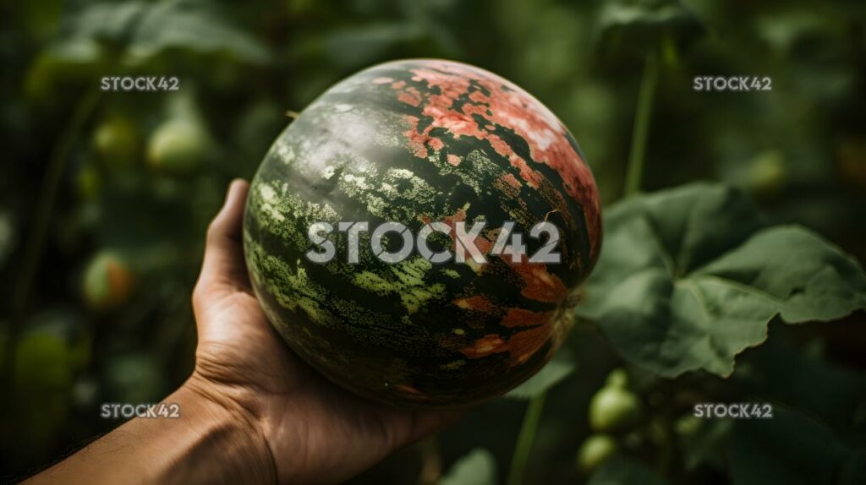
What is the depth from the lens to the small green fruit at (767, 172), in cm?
78.7
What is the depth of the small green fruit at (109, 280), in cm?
79.2
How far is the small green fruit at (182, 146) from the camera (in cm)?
75.2
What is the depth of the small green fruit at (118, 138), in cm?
79.8
